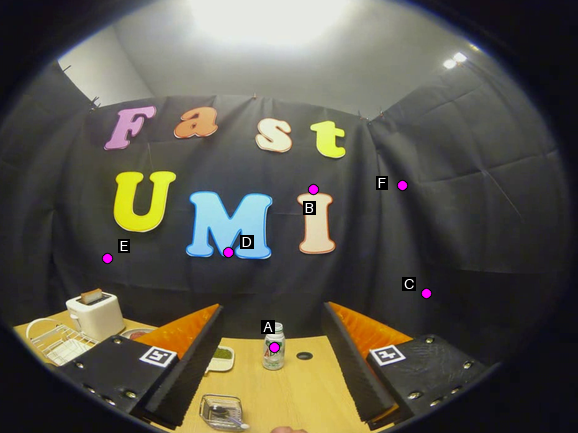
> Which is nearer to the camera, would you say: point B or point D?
point D
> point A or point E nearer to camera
point A
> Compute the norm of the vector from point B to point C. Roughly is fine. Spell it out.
seven hundred thirteen millimetres
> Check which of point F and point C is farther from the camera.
point F
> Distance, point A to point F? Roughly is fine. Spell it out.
eight hundred eighty-seven millimetres
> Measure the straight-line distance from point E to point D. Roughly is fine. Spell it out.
six hundred millimetres
